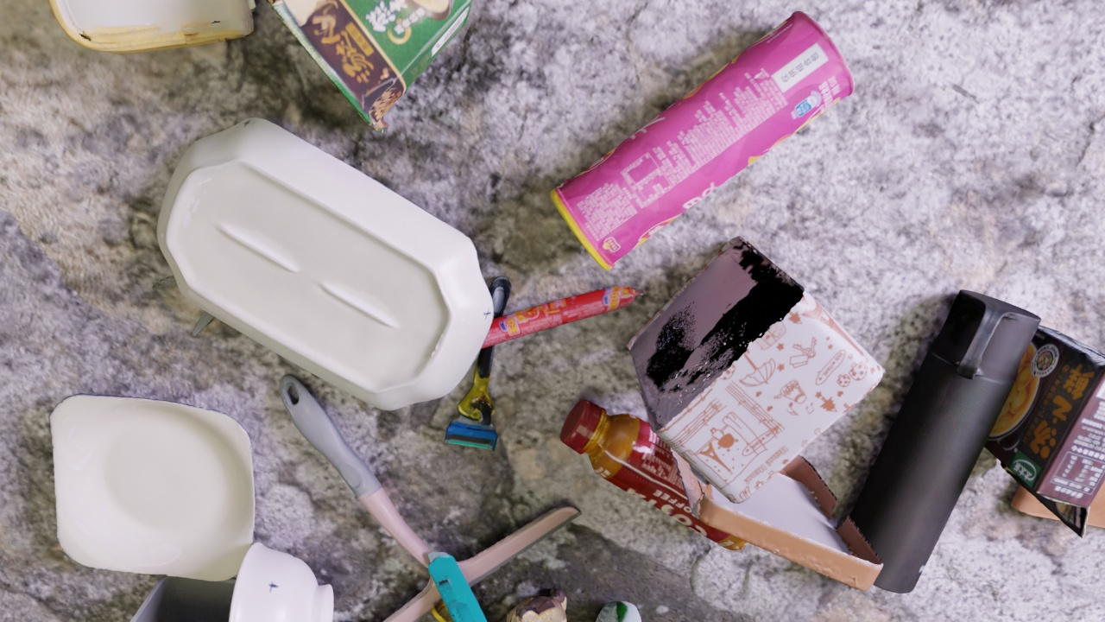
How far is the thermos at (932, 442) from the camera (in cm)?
62.6
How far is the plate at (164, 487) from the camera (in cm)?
65.9
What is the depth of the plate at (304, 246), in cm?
58.2
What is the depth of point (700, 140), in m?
0.526
